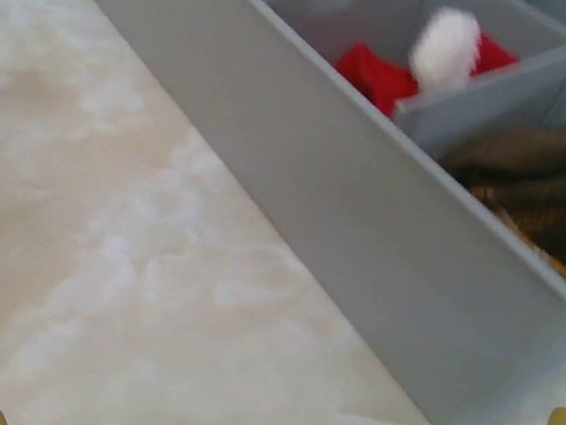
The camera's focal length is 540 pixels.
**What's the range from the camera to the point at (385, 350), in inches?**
6.6

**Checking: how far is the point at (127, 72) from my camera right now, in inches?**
10.1

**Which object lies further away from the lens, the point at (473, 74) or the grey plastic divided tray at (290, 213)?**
grey plastic divided tray at (290, 213)

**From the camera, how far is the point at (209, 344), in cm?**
17.0

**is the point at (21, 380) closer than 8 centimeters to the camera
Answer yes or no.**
No.

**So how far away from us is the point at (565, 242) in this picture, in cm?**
15.9

